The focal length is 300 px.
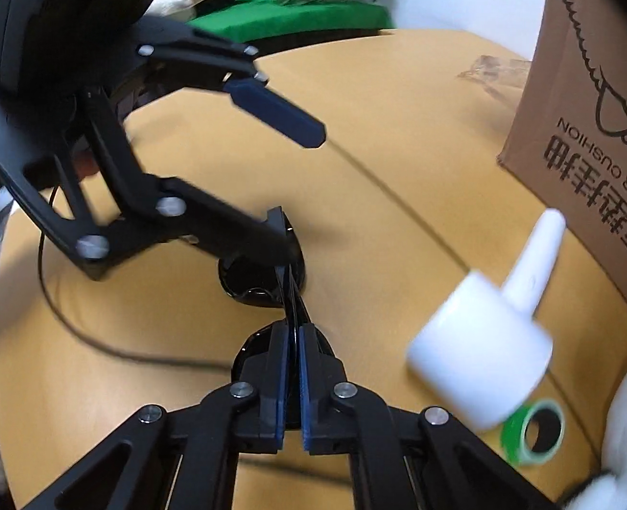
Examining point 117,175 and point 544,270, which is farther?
point 544,270

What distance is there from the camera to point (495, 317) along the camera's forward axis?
0.109 m

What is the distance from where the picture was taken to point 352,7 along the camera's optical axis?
768 mm

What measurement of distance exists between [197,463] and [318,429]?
30 mm

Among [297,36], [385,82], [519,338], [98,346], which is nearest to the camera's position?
[519,338]

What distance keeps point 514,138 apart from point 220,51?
259 mm

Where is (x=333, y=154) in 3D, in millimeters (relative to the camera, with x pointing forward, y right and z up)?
(255, 19, 90)

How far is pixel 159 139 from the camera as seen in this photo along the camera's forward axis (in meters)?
0.291

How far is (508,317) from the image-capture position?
10.7cm

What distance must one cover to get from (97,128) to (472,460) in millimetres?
153

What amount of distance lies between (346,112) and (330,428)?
12.07 inches

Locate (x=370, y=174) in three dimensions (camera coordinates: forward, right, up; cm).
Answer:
(24.0, 4.9, 6.7)

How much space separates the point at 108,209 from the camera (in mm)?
230

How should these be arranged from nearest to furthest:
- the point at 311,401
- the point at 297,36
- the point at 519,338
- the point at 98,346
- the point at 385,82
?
the point at 311,401 < the point at 519,338 < the point at 98,346 < the point at 385,82 < the point at 297,36

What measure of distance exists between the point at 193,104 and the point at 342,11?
2.721 ft

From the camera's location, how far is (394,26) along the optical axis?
2.803 ft

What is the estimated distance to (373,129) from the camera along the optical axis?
0.277 metres

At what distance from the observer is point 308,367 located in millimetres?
88

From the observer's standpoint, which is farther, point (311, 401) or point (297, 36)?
point (297, 36)

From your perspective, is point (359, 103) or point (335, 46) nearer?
point (359, 103)

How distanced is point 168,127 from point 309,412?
1.153ft

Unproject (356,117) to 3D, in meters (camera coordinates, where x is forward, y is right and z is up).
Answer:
(0.289, 0.047, 0.146)

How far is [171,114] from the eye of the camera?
32.1 centimetres
